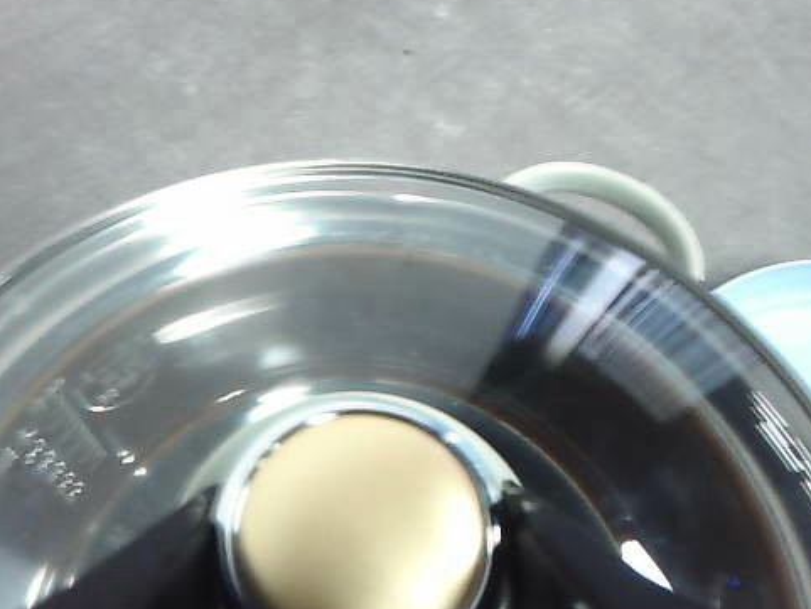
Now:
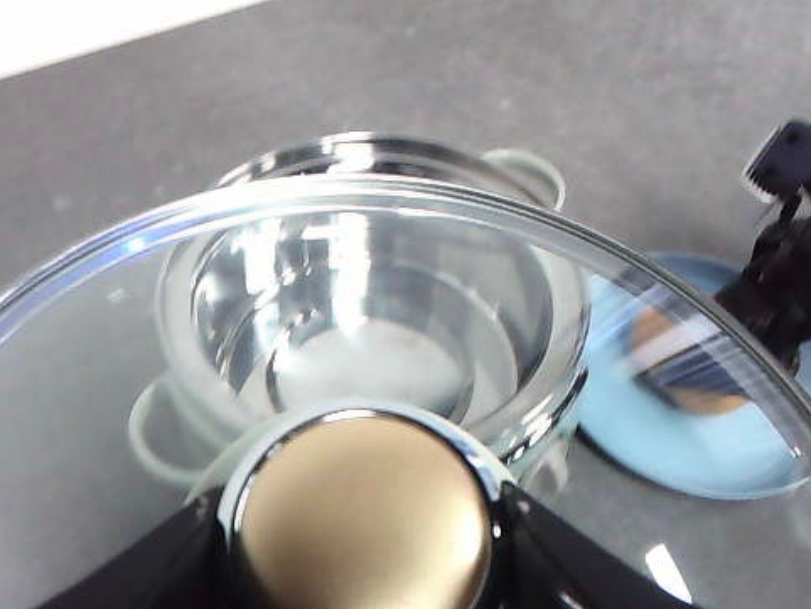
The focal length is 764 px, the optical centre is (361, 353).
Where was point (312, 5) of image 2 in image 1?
out of view
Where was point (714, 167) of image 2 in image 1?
[780, 75]
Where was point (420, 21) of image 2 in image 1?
out of view
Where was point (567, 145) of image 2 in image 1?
[555, 68]
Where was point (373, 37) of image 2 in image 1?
out of view
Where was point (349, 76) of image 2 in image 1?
out of view
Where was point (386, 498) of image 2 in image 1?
moved
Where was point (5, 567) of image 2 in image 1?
out of view
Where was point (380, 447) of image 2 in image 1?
moved
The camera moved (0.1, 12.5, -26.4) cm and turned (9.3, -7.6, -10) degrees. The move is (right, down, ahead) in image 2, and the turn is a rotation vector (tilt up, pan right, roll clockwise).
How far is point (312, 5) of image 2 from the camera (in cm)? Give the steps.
Match in image 1: out of view, so can't triangulate
Depth by eye ≈ 83.8 cm
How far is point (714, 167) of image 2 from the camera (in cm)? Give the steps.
Match in image 1: (780, 75)
Lens distortion: small
Corrected for the turn = (780, 75) rotated by (-9.3, 7.6, 10) degrees = (937, 278)
Parallax in x = 937 - 714 = 223 px
Pixels from centre = 937 - 361 = 576 px
Depth = (focal length × move right - pixels from centre × move ahead) / parallax = (764 × 0.1 - 576 × (-26.4)) / 223 = (76.4 - (-15206.4)) / 223 = 15282.8 / 223 = 68.5 cm
